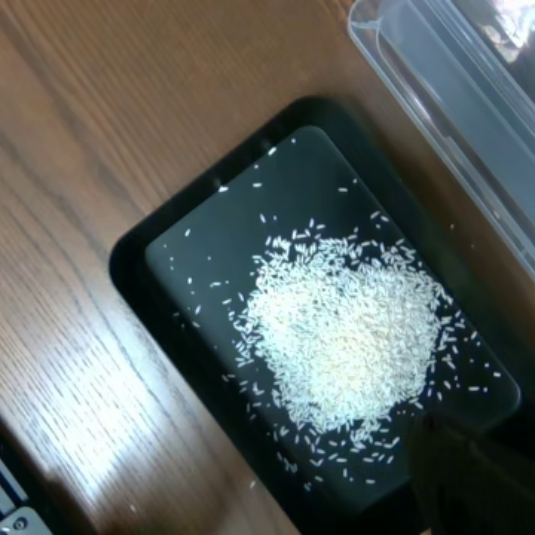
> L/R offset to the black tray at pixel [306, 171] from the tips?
78 mm to the right
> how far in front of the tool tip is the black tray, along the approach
267 mm
